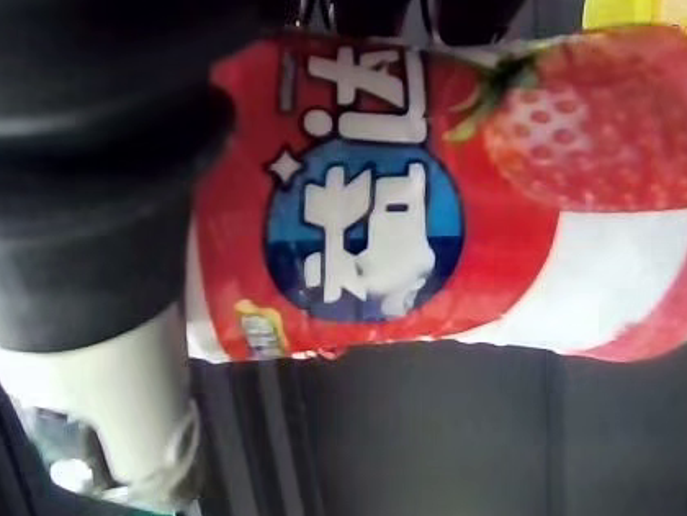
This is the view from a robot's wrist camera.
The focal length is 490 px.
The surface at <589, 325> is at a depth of ninety-five millimetres.
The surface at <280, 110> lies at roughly seventy-nine millimetres from the camera.
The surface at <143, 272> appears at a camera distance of sixty-one millimetres.
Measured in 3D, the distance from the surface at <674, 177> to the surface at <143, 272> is eighty-five millimetres.
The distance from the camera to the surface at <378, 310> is eighty-six millimetres.
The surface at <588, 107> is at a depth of eighty-six millimetres.
